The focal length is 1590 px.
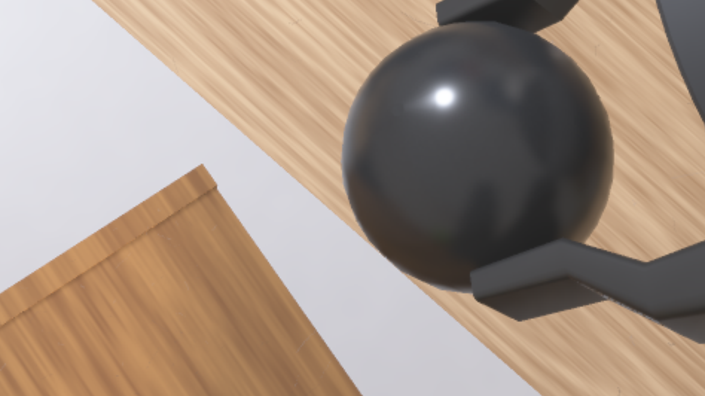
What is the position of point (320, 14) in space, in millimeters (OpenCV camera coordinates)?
(-14, -82, 708)

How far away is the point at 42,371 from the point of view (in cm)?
34.5

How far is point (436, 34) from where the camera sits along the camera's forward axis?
32.0cm

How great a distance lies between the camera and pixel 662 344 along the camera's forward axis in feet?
2.250

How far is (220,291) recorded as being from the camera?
13.88 inches

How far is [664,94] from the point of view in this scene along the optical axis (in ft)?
2.345

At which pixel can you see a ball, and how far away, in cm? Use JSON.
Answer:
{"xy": [475, 151], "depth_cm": 30.3}

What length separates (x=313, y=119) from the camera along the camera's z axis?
2.281ft

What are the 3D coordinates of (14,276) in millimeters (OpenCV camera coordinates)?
(-140, 32, 665)

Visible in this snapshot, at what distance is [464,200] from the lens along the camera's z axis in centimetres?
30.5

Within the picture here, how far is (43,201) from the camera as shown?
674mm
